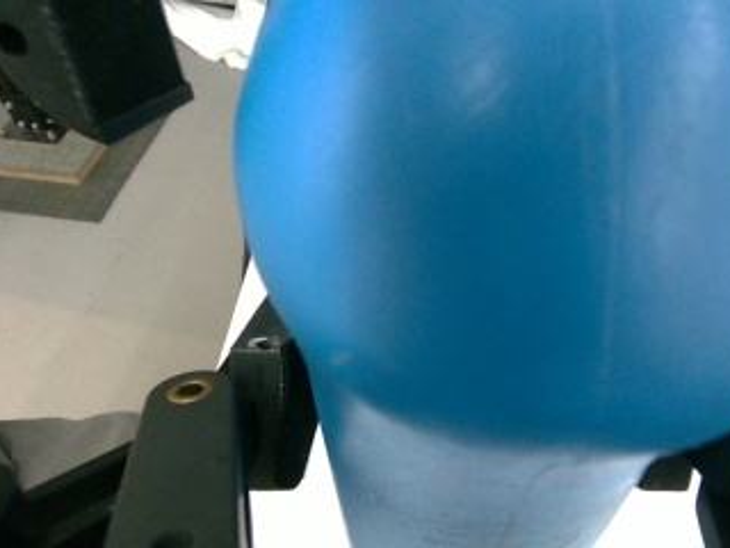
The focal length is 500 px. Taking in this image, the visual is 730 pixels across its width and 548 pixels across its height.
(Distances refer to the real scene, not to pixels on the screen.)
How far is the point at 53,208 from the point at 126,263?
28.8 centimetres

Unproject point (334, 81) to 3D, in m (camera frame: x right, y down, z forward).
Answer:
(-0.003, -0.017, 0.045)

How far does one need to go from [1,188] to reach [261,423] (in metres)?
1.608

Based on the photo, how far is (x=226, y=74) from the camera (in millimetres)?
1680

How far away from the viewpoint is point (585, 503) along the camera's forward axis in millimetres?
64

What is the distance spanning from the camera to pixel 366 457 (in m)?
0.064

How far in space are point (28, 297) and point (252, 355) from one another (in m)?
1.310

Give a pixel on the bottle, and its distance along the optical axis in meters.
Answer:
(537, 215), 0.042 meters

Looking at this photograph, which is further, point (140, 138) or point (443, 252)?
point (140, 138)

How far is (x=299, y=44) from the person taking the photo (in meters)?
0.047

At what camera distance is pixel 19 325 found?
1.125 meters

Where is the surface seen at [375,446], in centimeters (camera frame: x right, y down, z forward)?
(0.1, 2.1, 5.9)

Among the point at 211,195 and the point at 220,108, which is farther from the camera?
the point at 220,108

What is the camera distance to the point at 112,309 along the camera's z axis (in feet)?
3.760

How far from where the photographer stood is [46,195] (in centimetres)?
135.2

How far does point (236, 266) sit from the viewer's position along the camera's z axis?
121.0 centimetres

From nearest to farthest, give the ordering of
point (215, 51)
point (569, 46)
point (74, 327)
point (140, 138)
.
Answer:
point (569, 46), point (74, 327), point (140, 138), point (215, 51)

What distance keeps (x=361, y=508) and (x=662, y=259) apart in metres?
0.059
